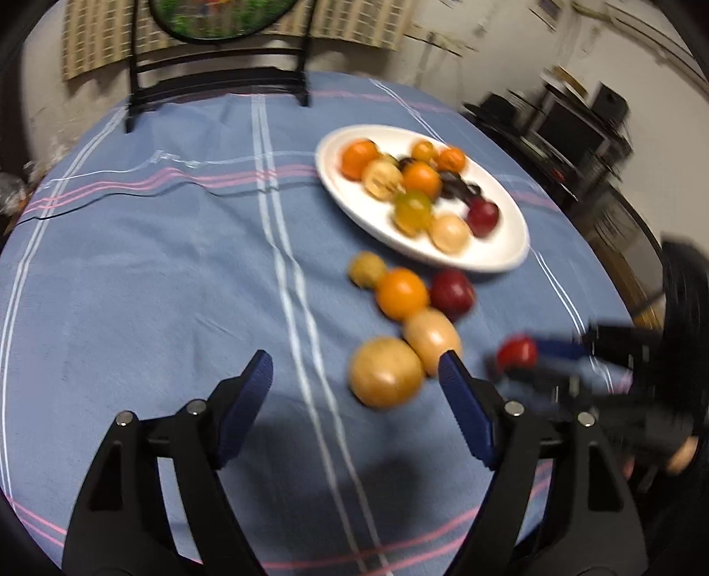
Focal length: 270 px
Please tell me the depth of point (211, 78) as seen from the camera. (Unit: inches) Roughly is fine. I'd say 14 inches.
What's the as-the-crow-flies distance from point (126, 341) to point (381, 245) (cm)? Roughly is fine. Estimated: 22 centimetres.
